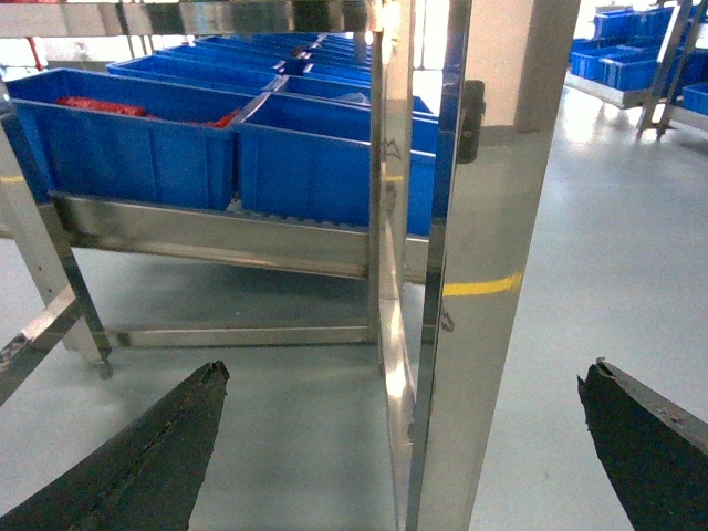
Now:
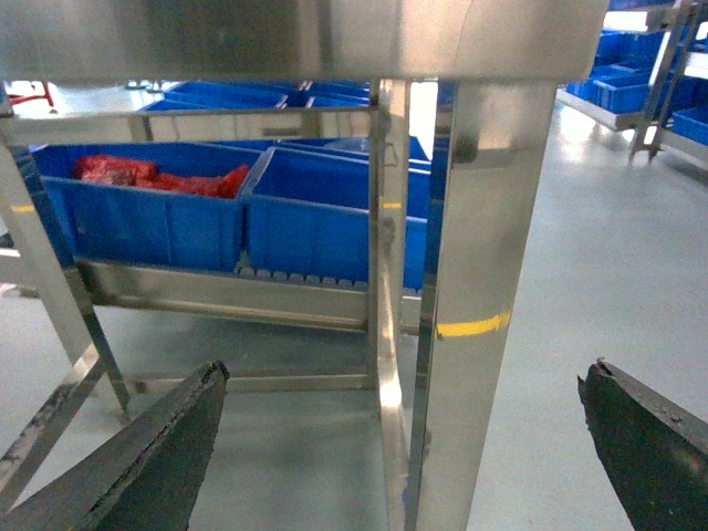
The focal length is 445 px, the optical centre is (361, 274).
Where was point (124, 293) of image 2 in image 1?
[105, 233]
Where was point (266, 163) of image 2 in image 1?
[260, 102]
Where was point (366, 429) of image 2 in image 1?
[367, 386]
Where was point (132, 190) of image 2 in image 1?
[111, 115]
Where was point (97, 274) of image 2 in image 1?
[75, 211]
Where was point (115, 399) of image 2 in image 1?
[94, 349]
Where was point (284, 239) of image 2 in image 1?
[279, 175]
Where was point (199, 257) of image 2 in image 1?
[187, 195]
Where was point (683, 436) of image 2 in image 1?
on the gripper
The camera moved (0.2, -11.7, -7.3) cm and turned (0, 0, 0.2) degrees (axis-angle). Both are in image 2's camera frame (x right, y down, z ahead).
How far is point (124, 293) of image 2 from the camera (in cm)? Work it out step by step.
In image 1: (105, 233)
Lens distortion: small
Corrected for the turn = (105, 233) rotated by (0, 0, -0.2) degrees = (105, 234)
Parallax in y = 234 - 293 = -59 px
Pixels from centre = 234 - 274 = -40 px
Depth = (focal length * move down - pixels from centre * move ahead) / parallax = (445 * (-11.7) - (-40) * (-7.3)) / (-59) = (-5206.5 - 292) / (-59) = -5498.5 / (-59) = 93.2 cm
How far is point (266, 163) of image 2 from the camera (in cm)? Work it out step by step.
In image 1: (260, 102)
Lens distortion: small
Corrected for the turn = (260, 102) rotated by (0, 0, -0.2) degrees = (259, 102)
Parallax in y = 102 - 163 = -61 px
Pixels from centre = 102 - 274 = -172 px
Depth = (focal length * move down - pixels from centre * move ahead) / parallax = (445 * (-11.7) - (-172) * (-7.3)) / (-61) = (-5206.5 - 1255.6) / (-61) = -6462.1 / (-61) = 105.9 cm
